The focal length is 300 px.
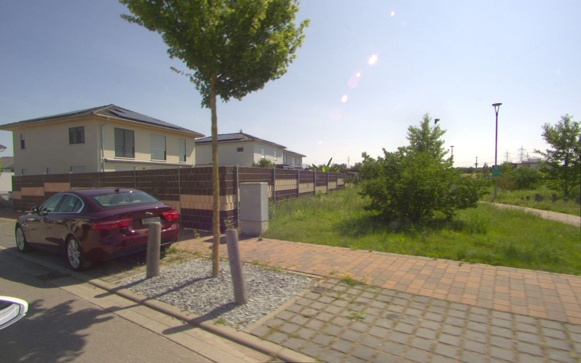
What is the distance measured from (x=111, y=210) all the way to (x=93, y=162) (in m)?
19.2

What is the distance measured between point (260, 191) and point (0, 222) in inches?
449

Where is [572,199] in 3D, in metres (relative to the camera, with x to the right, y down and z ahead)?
(15.07, 0.64, 15.92)

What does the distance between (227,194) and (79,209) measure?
3.39 metres

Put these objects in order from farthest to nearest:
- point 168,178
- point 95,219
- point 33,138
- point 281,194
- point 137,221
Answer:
1. point 33,138
2. point 281,194
3. point 168,178
4. point 137,221
5. point 95,219

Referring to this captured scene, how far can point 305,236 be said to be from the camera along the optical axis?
7.40 meters

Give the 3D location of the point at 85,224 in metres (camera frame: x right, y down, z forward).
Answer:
(-3.56, 0.63, 5.15)

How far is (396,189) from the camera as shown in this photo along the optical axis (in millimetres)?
7833

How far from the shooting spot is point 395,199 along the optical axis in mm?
9202

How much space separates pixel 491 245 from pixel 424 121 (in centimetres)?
1170

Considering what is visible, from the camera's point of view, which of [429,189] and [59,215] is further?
[429,189]

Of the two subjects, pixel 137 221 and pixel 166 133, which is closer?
pixel 137 221

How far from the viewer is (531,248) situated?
529 cm

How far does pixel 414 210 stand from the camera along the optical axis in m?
8.31

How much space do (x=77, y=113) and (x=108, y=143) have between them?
2941 millimetres

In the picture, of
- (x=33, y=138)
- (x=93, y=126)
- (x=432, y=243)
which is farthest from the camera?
(x=33, y=138)

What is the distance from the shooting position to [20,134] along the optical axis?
2421cm

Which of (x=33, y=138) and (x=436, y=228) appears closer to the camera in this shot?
(x=436, y=228)

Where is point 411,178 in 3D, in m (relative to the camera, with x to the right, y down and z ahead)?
(3.04, -0.20, 7.50)

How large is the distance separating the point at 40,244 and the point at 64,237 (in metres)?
1.62

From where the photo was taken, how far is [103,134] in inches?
824

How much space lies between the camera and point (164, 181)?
982 centimetres

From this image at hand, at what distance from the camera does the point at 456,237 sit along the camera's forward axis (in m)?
6.70
